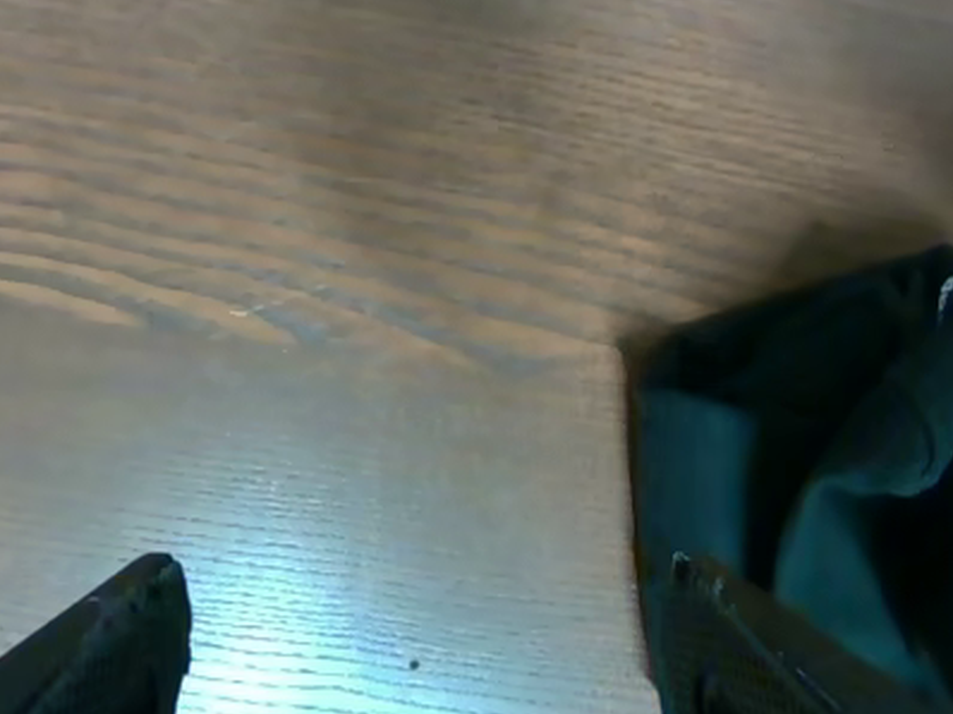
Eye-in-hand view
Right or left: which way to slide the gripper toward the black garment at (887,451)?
Right.
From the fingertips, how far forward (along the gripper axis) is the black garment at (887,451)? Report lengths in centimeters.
14.0 cm.
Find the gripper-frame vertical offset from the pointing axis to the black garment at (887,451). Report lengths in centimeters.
8.1 cm down.
